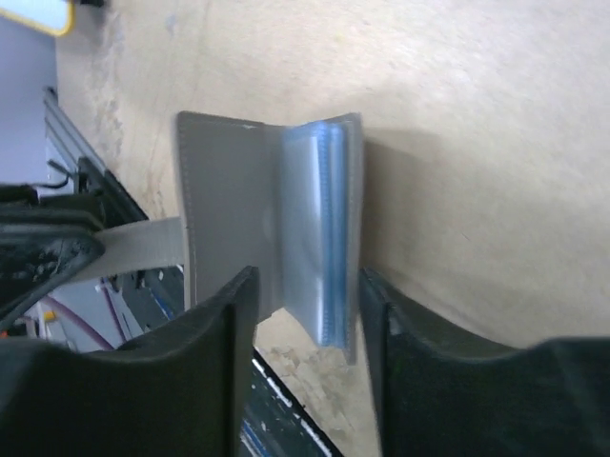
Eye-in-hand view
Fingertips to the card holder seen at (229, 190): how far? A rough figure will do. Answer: roughly 2 in
